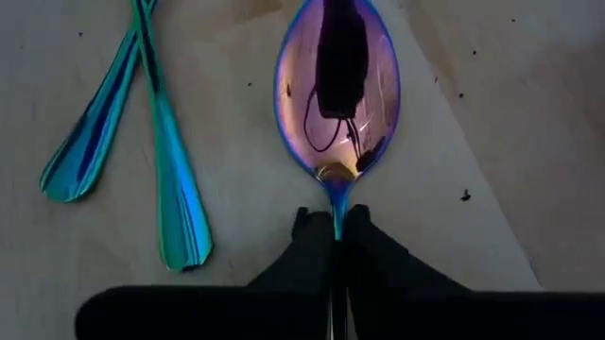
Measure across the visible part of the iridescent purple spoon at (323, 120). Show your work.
Physical span ≈ 3.8 cm
Edges: (278, 120), (396, 120)
Apparent span = 396 − 278 = 118 px
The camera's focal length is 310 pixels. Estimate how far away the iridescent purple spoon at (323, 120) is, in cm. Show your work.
Depth = focal length × physical span / apparent span = 310 × 3.8 / 118 = 10.0 cm
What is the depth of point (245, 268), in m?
0.103
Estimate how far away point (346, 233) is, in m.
0.087
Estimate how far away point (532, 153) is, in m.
0.105
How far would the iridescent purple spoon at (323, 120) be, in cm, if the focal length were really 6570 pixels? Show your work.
Depth = focal length × physical span / apparent span = 6570 × 3.8 / 118 = 211.6 cm
